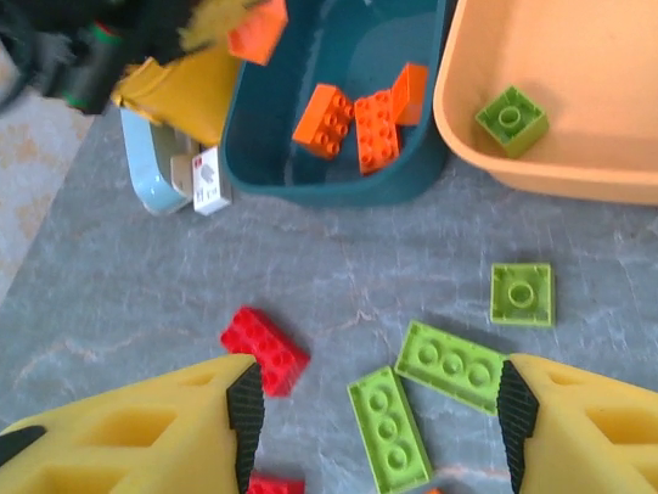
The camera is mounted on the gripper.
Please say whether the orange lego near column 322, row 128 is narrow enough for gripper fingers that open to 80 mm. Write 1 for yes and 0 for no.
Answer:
1
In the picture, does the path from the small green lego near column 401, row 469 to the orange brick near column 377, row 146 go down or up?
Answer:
Up
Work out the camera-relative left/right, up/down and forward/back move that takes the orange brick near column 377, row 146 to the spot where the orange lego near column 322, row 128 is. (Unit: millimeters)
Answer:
Left 41 mm, up 15 mm, forward 9 mm
